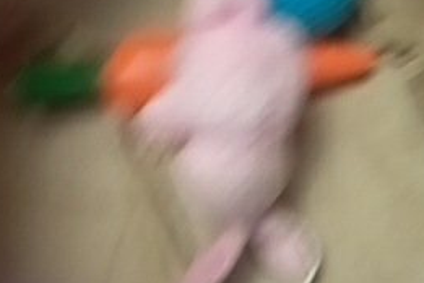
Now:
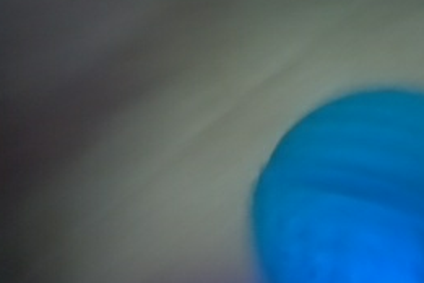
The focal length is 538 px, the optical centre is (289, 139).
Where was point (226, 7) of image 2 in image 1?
out of view
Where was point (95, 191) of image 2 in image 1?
out of view
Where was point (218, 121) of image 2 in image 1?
out of view
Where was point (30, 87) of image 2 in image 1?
out of view
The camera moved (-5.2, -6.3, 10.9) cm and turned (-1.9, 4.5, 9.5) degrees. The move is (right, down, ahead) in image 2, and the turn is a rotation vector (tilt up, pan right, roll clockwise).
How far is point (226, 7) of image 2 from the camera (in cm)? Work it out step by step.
In image 1: out of view, so can't triangulate
Depth by eye ≈ 9.8 cm
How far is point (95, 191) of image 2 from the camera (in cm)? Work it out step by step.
In image 1: out of view, so can't triangulate
Depth by eye ≈ 9.6 cm
